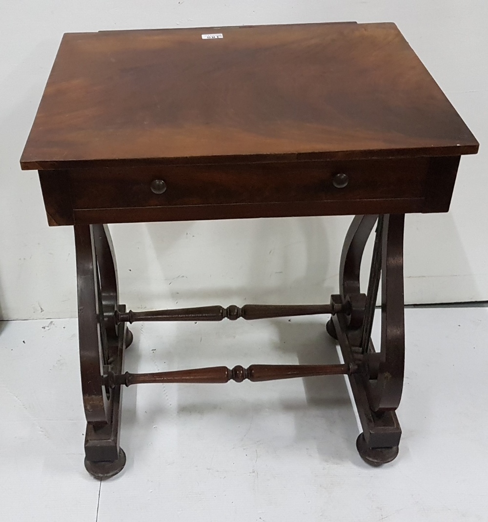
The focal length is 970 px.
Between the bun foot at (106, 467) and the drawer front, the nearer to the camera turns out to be the drawer front.
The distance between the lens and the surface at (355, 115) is 1.33 meters.
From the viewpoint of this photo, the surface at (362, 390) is 1.72 meters away.
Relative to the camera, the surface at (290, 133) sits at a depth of 1.29 meters.
